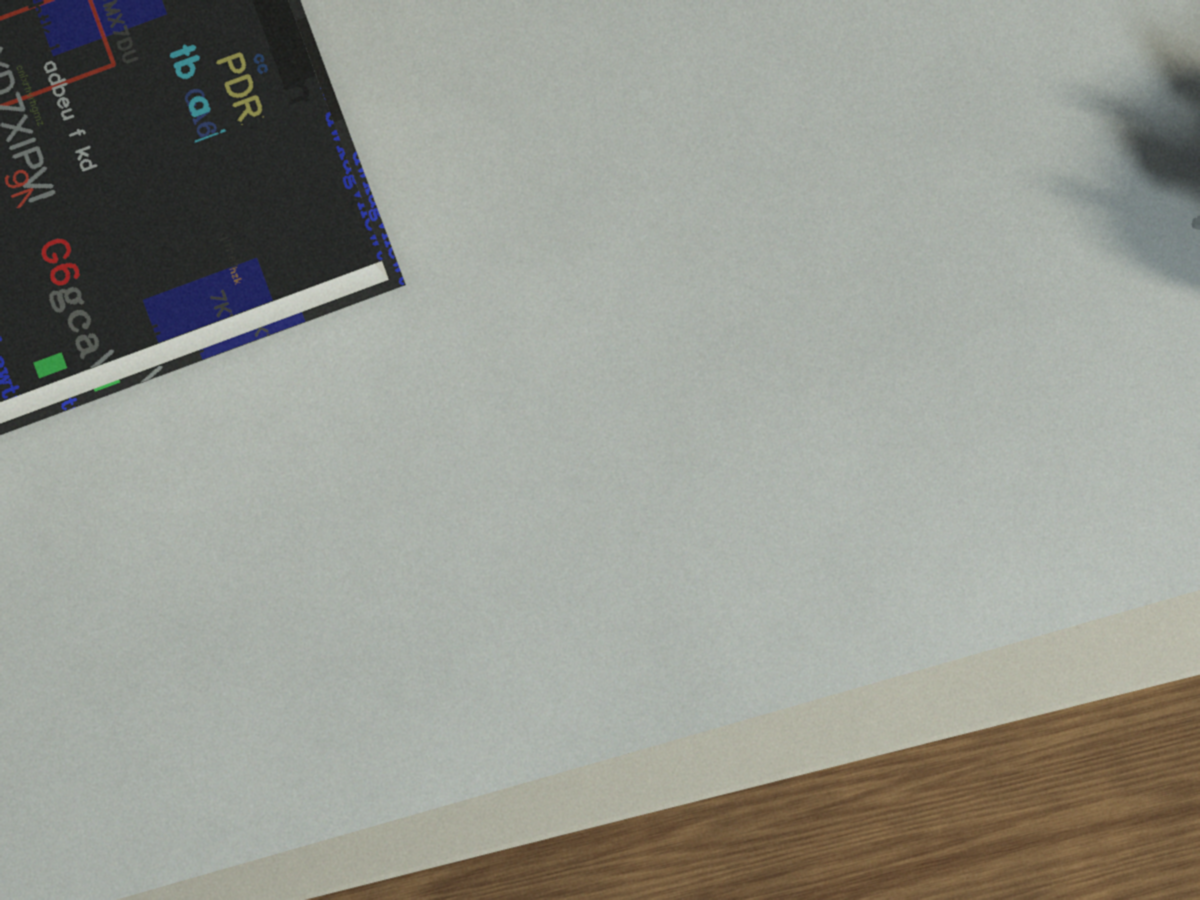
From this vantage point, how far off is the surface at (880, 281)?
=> ~353mm
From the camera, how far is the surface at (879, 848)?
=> ~1768mm
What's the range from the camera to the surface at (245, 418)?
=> ~353mm
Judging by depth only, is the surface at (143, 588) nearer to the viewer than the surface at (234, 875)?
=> yes
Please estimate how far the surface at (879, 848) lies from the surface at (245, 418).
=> ~1464mm
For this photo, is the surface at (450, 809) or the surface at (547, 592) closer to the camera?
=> the surface at (547, 592)
